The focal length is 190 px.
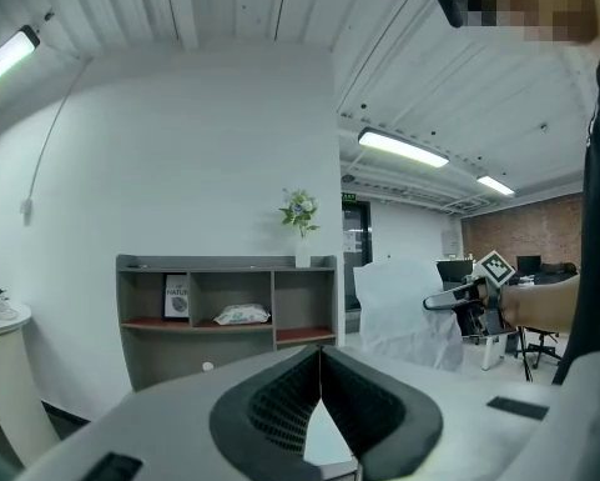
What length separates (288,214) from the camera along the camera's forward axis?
0.74 meters

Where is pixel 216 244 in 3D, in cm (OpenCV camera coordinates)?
(-36.1, 1.3, 79.1)

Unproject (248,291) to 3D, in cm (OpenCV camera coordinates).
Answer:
(-22.4, 21.9, 79.3)

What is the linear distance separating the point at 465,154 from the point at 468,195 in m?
1.66

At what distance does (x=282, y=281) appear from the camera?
829mm

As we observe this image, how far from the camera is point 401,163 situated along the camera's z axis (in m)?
2.69

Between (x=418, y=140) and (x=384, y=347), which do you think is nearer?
(x=384, y=347)

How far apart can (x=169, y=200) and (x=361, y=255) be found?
3.43 m

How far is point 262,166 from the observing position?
878 mm

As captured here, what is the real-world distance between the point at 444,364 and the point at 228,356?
0.82 metres

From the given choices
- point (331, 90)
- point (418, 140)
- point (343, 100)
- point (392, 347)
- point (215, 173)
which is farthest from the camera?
point (418, 140)

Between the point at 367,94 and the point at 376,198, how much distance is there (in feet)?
7.68

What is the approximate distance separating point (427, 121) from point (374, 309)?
2.52 meters

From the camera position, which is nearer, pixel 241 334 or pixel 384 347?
pixel 384 347

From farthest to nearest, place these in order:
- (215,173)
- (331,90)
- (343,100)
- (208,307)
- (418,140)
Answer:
(418,140), (343,100), (331,90), (215,173), (208,307)

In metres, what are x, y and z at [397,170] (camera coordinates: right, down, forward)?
(1.612, -1.208, 2.853)

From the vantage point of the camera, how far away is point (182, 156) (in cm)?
80.7

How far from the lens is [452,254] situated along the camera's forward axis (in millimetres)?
4035

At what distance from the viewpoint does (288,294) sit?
82.7cm

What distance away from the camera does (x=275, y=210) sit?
2.840 ft

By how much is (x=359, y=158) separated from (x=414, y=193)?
2.01 metres

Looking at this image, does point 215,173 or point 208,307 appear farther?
point 215,173

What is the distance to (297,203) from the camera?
0.67m
